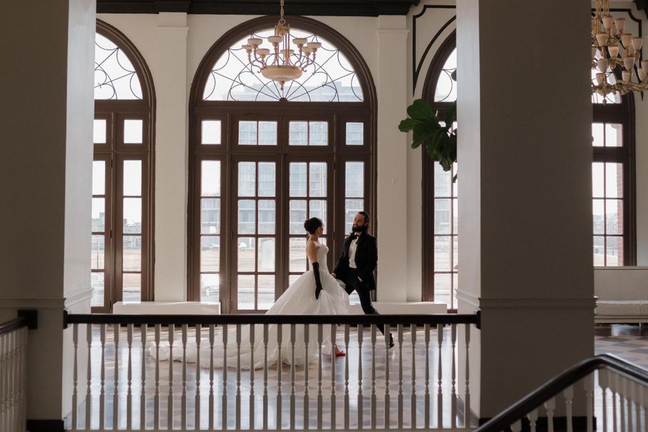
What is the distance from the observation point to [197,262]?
10674mm

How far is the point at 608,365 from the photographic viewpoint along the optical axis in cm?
386

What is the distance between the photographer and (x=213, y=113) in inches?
420

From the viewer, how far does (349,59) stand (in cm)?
1072

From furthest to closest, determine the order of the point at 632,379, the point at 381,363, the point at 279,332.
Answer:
the point at 381,363 → the point at 279,332 → the point at 632,379

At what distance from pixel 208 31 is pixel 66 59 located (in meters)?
5.56

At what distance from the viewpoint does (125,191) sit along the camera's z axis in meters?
10.7

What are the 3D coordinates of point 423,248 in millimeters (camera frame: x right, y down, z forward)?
(1439, 472, 10681)

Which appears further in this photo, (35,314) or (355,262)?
(355,262)

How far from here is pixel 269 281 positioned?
1073 centimetres

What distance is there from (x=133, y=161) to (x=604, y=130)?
695cm

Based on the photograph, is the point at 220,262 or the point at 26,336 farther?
the point at 220,262

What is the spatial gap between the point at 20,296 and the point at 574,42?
14.2ft

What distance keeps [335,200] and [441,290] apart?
6.66 ft

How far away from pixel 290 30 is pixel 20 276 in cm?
659

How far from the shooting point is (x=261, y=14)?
1065cm

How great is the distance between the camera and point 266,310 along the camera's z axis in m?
10.7

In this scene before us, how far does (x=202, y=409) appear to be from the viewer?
5883 mm

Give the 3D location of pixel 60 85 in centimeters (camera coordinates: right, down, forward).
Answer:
(-186, -92, 524)

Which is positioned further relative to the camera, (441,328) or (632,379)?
(441,328)

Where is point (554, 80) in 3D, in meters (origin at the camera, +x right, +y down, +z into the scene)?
(1.67, -0.98, 5.32)

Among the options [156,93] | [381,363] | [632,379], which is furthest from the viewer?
[156,93]

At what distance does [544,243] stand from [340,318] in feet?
5.10
